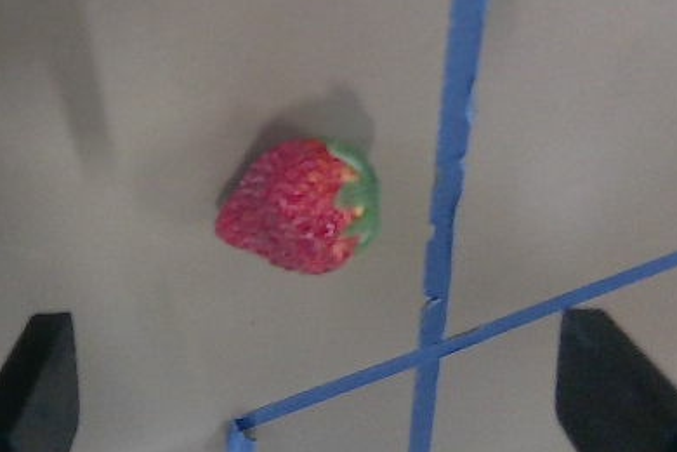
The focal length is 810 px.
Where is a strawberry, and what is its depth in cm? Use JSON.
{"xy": [302, 206], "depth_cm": 17.5}
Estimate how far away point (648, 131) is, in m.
0.242
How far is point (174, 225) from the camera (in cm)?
19.8
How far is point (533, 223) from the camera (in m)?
0.250
